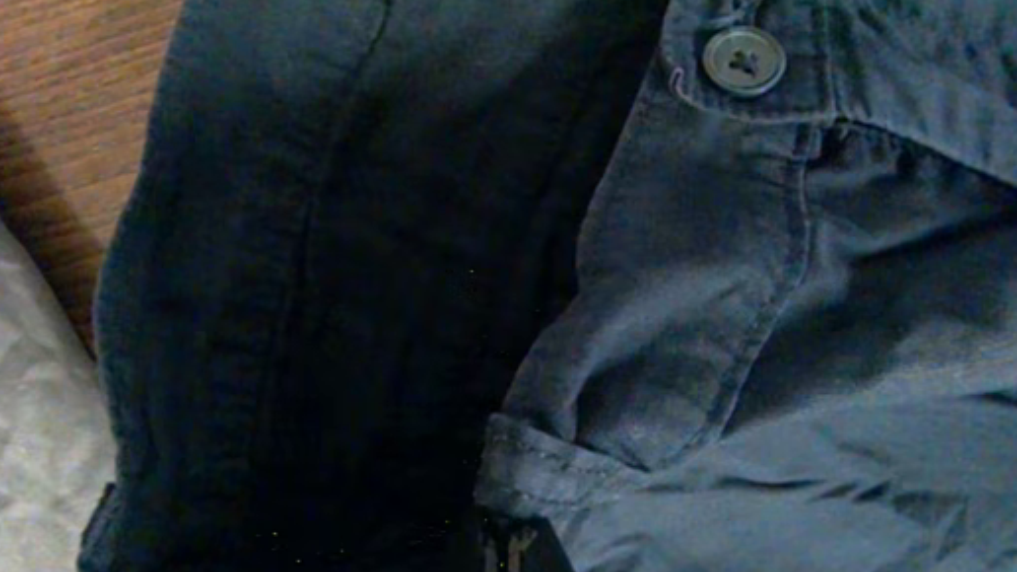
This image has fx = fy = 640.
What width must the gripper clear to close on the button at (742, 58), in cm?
1.7 centimeters.
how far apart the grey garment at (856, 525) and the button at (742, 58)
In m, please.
0.132 meters.
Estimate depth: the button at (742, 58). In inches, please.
5.6 inches.
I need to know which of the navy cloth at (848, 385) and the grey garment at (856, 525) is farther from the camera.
The grey garment.
